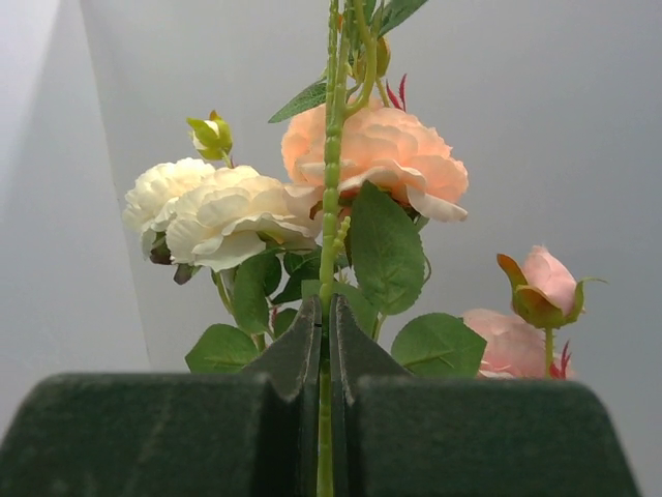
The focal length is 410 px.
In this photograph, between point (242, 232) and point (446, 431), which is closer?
point (446, 431)

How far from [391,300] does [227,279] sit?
0.08m

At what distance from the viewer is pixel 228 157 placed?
0.888ft

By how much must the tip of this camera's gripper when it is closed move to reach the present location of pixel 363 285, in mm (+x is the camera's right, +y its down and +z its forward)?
(15, -6, 22)

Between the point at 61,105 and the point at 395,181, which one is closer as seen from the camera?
the point at 395,181

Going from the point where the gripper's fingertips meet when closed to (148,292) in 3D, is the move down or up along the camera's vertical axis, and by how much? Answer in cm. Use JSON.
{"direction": "down", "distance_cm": 6.3}

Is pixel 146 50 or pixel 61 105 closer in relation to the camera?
pixel 146 50

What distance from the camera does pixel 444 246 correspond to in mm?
445

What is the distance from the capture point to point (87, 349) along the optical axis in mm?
795

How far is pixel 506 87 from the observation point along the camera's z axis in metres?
0.39

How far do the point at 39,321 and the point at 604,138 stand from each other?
34.98 inches

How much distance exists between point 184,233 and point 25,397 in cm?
75.6

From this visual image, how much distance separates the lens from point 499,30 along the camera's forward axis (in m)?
0.38

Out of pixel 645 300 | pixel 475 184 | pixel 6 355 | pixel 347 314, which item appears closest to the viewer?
pixel 347 314

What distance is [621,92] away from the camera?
33.5 cm

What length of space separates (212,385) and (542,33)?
1.435ft

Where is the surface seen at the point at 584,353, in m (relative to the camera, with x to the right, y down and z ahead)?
(0.238, 0.094, 0.378)

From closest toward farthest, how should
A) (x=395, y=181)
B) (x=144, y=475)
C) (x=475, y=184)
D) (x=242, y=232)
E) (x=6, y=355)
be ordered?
(x=144, y=475) → (x=395, y=181) → (x=242, y=232) → (x=475, y=184) → (x=6, y=355)

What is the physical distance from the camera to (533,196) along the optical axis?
38.7 centimetres

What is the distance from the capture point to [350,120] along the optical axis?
15.4 cm

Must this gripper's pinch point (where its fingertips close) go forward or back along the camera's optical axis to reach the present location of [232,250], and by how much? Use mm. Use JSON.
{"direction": "forward", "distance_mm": 41}

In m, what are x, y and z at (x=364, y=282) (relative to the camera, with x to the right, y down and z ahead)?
(0.014, 0.012, 0.170)

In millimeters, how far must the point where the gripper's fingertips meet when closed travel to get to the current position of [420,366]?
49

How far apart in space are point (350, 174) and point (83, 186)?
81.4 centimetres

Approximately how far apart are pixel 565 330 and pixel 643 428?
0.10 metres

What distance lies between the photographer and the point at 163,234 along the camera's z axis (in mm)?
237

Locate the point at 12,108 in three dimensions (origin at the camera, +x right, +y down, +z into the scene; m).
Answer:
(-0.558, -0.254, 0.704)
